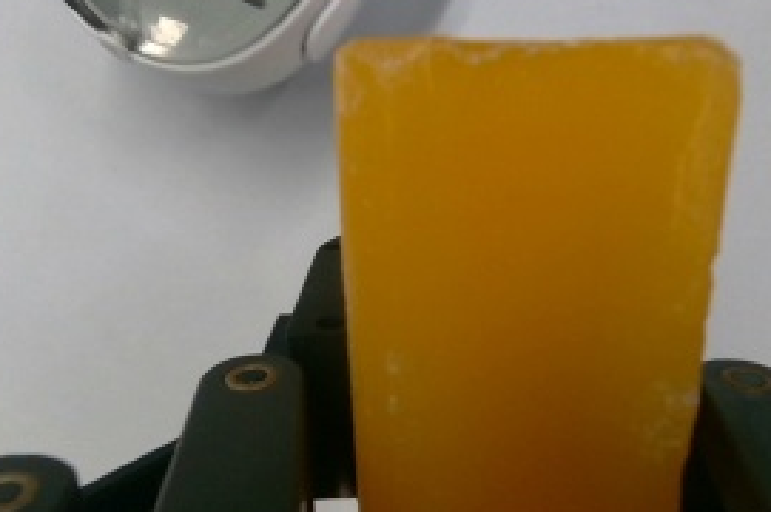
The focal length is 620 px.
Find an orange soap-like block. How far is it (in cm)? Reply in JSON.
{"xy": [536, 152], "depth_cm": 6.2}
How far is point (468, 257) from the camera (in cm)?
6.5
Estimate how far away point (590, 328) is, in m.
0.07
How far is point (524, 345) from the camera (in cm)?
6.8
